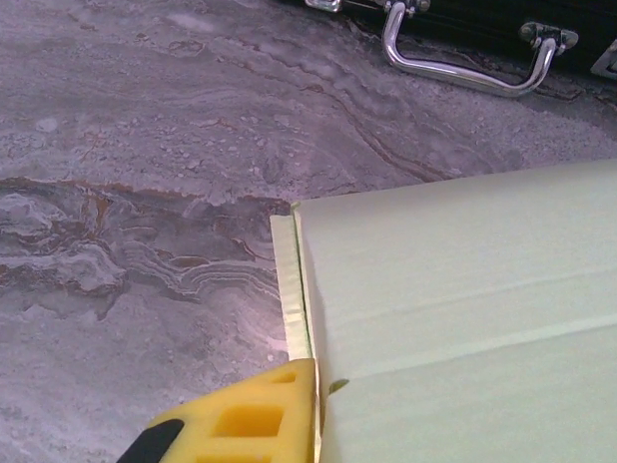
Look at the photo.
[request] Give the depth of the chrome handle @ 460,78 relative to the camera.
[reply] about 247 mm
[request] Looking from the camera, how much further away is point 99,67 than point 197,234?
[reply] about 47 mm
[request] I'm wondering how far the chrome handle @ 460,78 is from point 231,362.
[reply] about 217 mm
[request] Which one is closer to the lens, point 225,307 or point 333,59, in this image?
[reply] point 225,307
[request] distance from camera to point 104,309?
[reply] about 167 mm
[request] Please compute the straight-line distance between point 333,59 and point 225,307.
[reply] about 177 mm
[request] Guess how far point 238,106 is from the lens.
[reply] about 229 mm
